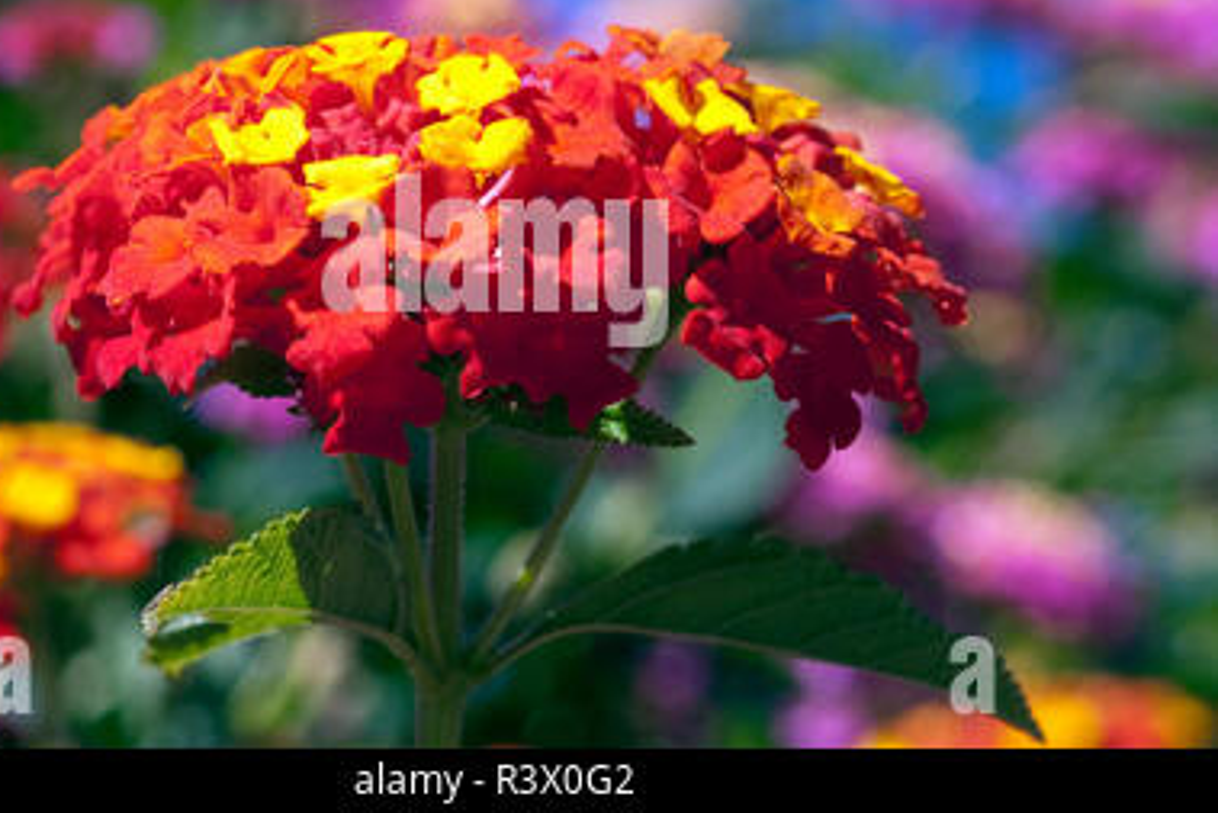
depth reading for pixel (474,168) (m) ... 0.13
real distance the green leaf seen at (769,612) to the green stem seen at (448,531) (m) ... 0.02
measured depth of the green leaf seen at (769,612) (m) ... 0.14
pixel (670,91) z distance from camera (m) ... 0.14
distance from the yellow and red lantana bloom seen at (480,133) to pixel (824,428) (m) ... 0.02
